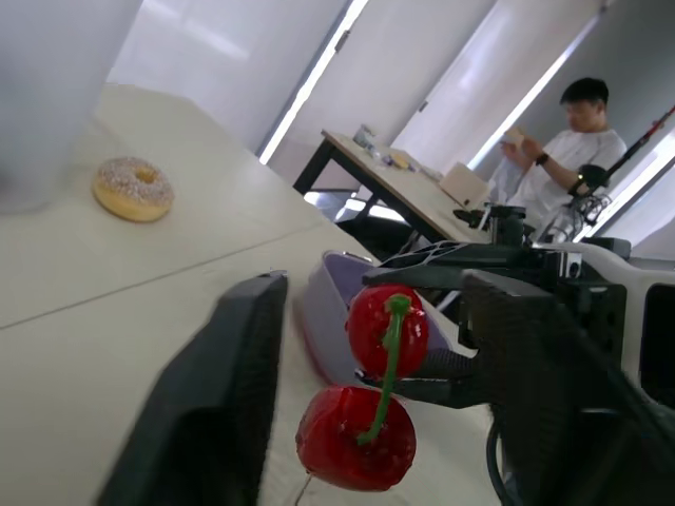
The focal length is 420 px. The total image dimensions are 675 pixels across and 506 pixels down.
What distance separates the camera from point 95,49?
29.0 cm

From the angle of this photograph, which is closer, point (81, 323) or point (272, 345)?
point (272, 345)

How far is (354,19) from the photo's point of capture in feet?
4.489

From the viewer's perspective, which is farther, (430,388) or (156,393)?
(430,388)

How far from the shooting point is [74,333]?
28.1 centimetres

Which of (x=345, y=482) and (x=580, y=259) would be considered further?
(x=580, y=259)

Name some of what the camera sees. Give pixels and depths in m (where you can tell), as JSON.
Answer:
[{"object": "sprinkled doughnut", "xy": [132, 189], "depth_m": 0.402}, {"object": "seated person", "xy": [559, 157]}]

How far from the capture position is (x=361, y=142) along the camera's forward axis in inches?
59.12

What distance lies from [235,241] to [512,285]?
0.442 m

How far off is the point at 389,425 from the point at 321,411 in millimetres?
18

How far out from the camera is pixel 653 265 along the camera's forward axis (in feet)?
0.469

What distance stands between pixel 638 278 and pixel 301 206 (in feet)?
2.043

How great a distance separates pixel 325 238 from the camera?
2.238 feet

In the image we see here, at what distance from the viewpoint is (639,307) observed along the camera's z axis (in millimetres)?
136

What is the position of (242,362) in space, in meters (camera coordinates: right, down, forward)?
(-0.015, 0.017, 0.065)

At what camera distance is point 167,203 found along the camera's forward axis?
0.441 meters

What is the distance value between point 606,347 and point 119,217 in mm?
414

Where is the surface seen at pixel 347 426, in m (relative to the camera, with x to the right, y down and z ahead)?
(0.002, 0.043, 0.101)
